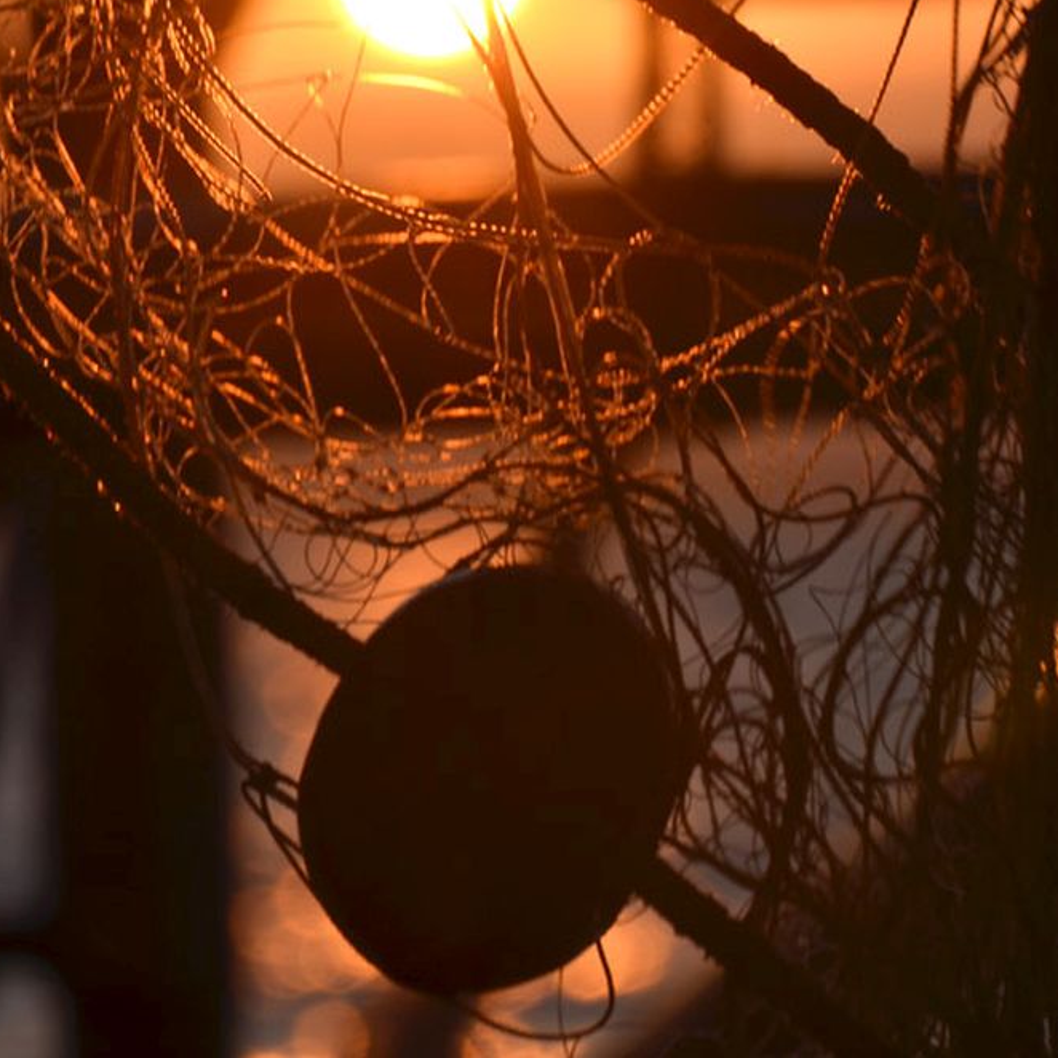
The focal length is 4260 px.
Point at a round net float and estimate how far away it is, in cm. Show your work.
Location: (493, 780)
Edges: (385, 974), (596, 584)
Span in pixels = √((596 - 385)² + (974 - 584)²) = 443 px
Actual span ≈ 11.0 cm
Depth = focal length · actual span / span in pixels = 4260 · 11.0 / 443 = 105.8 cm
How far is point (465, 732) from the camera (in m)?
1.054
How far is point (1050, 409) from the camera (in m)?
1.023
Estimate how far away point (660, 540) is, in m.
1.125
